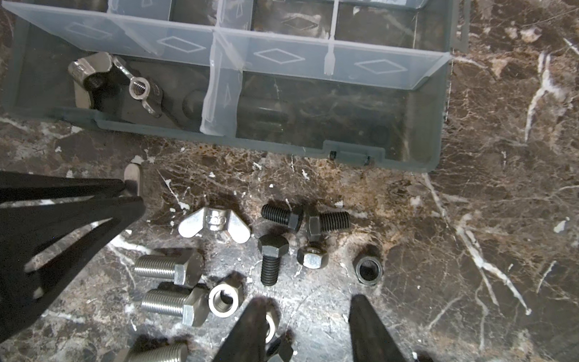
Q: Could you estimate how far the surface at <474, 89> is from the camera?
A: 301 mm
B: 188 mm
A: B
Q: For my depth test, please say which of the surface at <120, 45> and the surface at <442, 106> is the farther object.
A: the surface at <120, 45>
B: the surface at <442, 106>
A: A
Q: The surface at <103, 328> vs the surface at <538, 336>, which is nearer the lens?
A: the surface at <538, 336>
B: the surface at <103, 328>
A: A
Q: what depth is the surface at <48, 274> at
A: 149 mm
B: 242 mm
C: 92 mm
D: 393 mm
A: A
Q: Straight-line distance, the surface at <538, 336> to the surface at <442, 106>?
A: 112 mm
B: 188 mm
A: B
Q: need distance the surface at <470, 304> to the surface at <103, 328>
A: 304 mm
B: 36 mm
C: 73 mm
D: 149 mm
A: A
